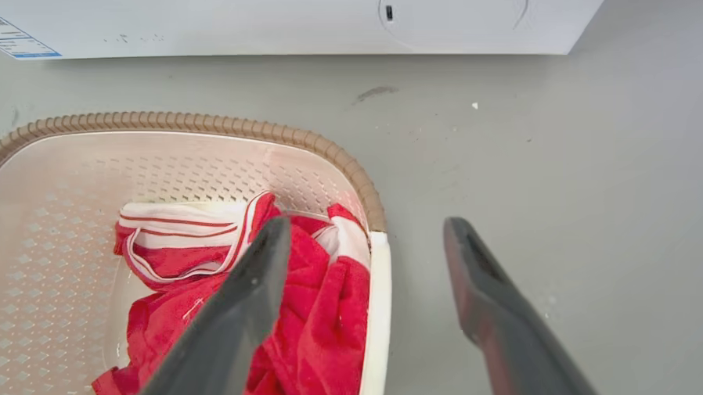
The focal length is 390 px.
### Give the depth of the spot at (296, 185) relative to the camera. Answer in cm. Digits only.
31.1

### Give the depth of the spot at (245, 288) relative to the camera. Answer in cm. Digits only.
8.8

### Give the depth of the spot at (225, 32) relative to the camera. Answer in cm. Digits only.
37.0

### Give the depth of the spot at (115, 315) relative to the camera. Answer in cm. Digits only.
38.3

### Give the depth of the spot at (120, 149) relative to the camera. Answer in cm. Digits only.
30.2

### Give the depth of the spot at (567, 211) relative to the camera. Answer in cm. Digits only.
34.3

### Need depth of the spot at (30, 335) from the camera. Answer in cm. Digits only.
31.7

